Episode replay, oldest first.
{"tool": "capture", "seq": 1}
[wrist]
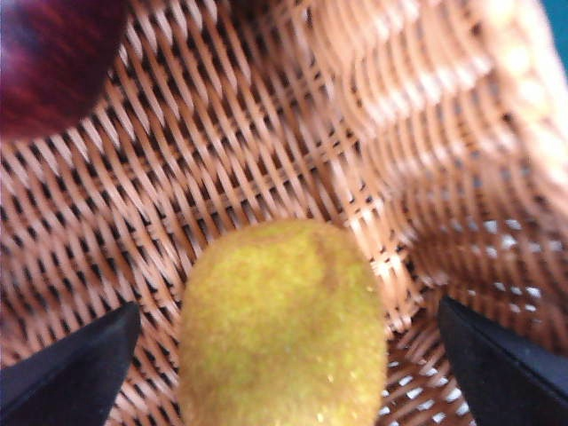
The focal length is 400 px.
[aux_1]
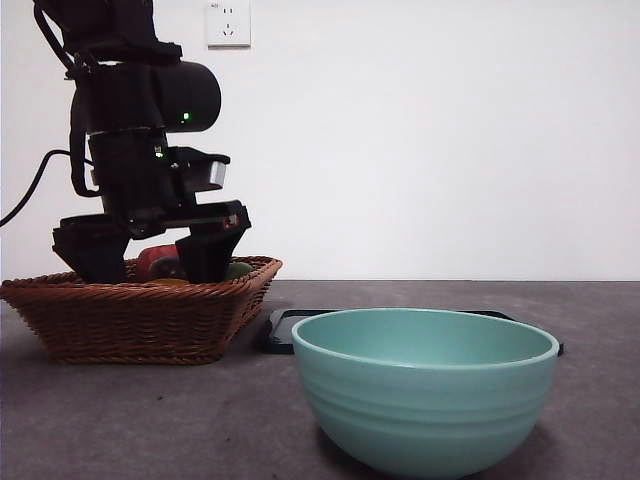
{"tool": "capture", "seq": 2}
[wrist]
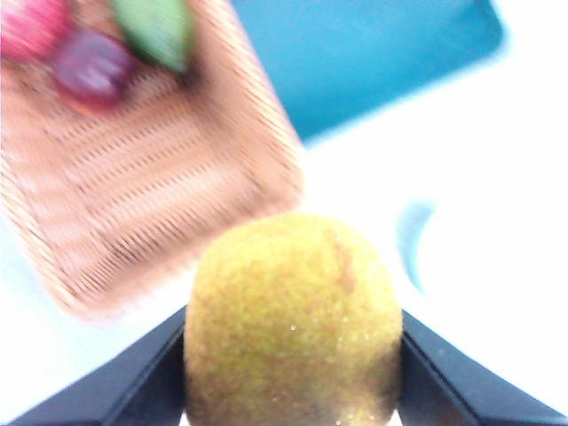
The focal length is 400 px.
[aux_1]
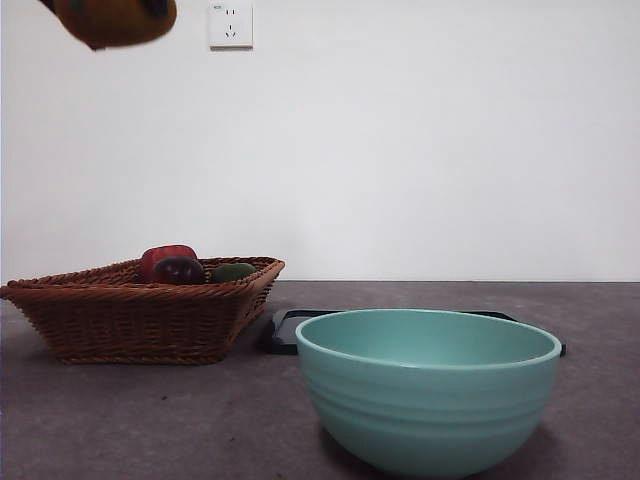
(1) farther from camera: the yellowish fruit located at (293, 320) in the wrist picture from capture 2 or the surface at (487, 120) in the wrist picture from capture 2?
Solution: That's the surface at (487, 120) in the wrist picture from capture 2.
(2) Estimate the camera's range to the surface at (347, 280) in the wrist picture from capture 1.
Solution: Approximately 10.6 cm.
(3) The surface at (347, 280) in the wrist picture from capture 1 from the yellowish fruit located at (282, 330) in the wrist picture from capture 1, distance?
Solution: Around 2.2 cm, point to point.
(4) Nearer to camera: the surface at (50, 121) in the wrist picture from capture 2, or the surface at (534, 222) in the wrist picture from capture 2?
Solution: The nearer one is the surface at (50, 121) in the wrist picture from capture 2.
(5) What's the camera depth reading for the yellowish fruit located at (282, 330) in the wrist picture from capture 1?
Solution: The camera is 9.7 cm from the yellowish fruit located at (282, 330) in the wrist picture from capture 1.
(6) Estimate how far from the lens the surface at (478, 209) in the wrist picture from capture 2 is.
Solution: That's 39.2 cm.
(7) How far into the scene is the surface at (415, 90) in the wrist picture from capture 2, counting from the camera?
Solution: The depth is 39.2 cm.
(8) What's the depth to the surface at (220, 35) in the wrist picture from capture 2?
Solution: I'd estimate 30.5 cm.
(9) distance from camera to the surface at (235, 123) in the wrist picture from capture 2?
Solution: Maybe 33.0 cm.
